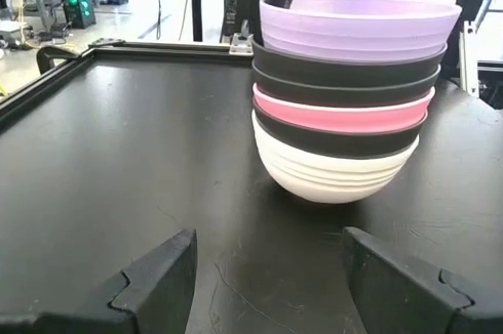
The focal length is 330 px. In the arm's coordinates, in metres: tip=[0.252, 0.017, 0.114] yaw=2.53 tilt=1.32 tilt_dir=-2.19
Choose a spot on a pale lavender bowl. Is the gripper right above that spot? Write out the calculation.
Pale lavender bowl: pixel (356, 26)
Where the gripper would land: below the picture
Error right in the picture: about 0.054 m
Error up in the picture: about 0.126 m
Picture right, in the arm's axes = (cos(yaw), sin(yaw)) = (cos(2.53), sin(2.53)) = (-0.819, 0.574)
Picture up, in the arm's axes = (-sin(yaw), cos(yaw)) = (-0.574, -0.819)
Move = error right * picture right + error up * picture up = 0.054 * (-0.819, 0.574) + 0.126 * (-0.574, -0.819) = (-0.117, -0.072) m
New position = tip + move = (0.252, 0.017) + (-0.117, -0.072) = (0.135, -0.055) m
Length of the move = sqrt((-0.117)^2 + (-0.072)^2) = 0.137 m
Lined up (within 0.02 m)? 0.137 >= 0.02, so no
